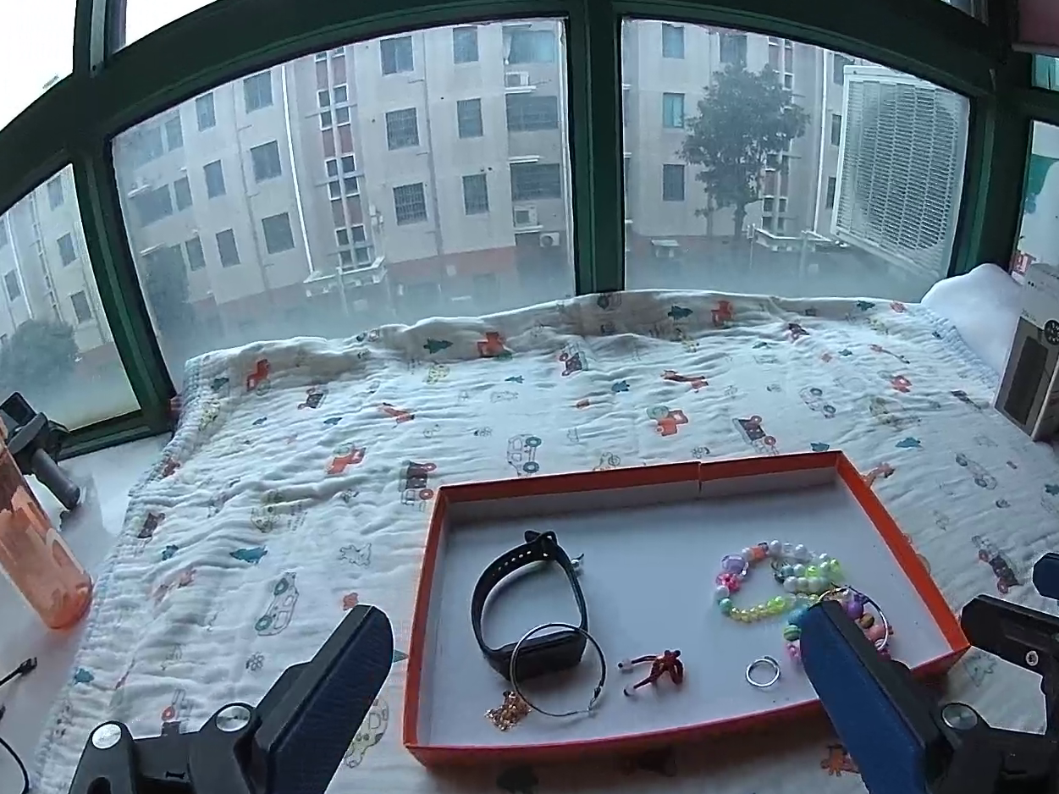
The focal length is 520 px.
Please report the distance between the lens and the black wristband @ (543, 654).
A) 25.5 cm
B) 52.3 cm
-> A) 25.5 cm
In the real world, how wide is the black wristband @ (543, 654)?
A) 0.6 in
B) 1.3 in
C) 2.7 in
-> C) 2.7 in
